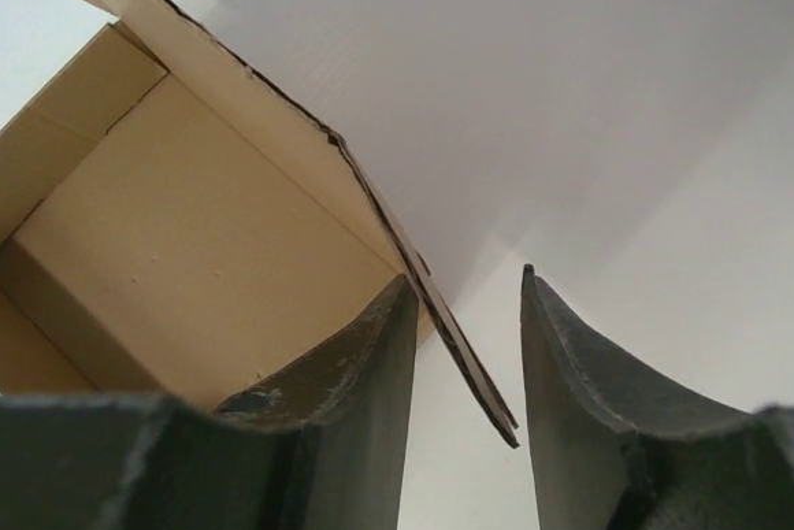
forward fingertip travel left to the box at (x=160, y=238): 14.9 centimeters
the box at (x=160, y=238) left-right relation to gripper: left
